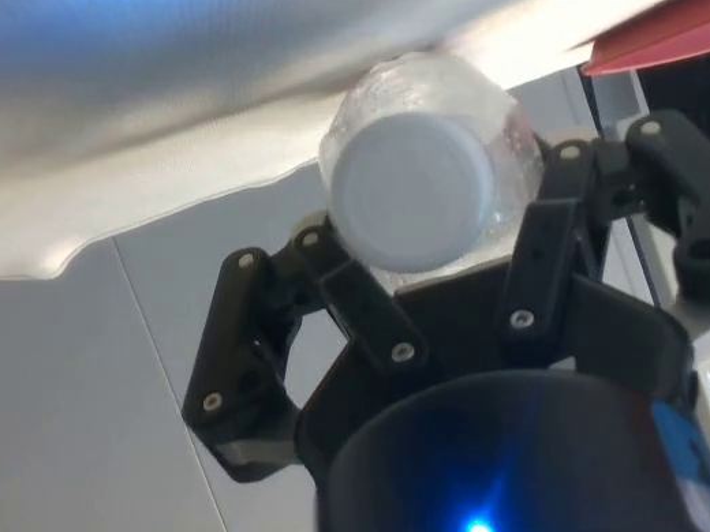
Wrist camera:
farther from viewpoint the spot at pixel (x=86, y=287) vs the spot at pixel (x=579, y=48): The spot at pixel (x=86, y=287).
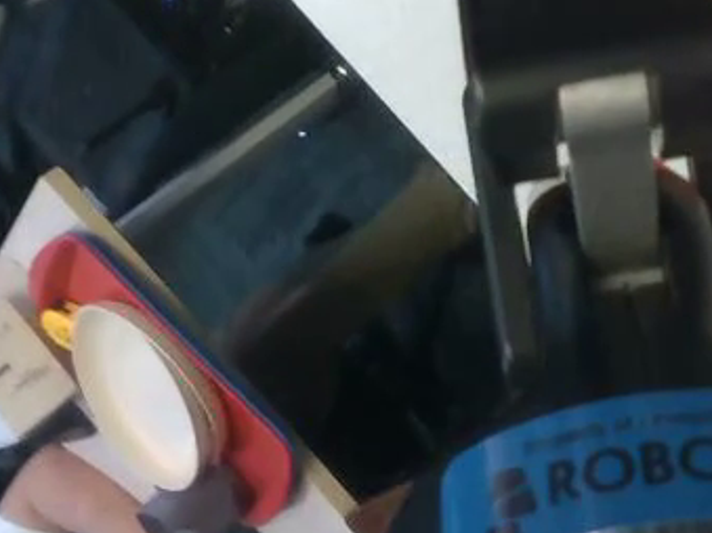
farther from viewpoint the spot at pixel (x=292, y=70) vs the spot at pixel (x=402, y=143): The spot at pixel (x=402, y=143).
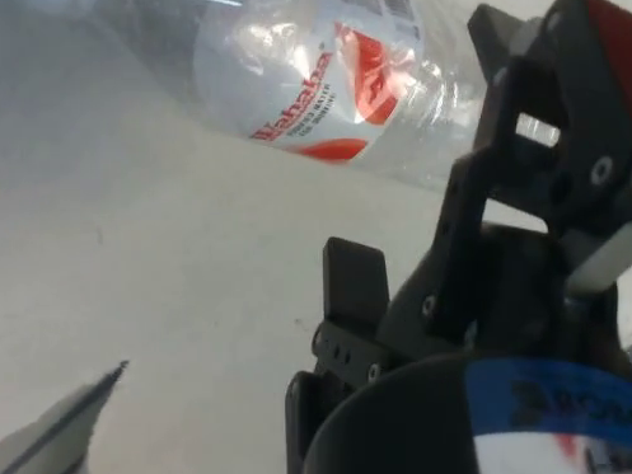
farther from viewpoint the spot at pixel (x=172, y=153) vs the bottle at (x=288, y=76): The spot at pixel (x=172, y=153).
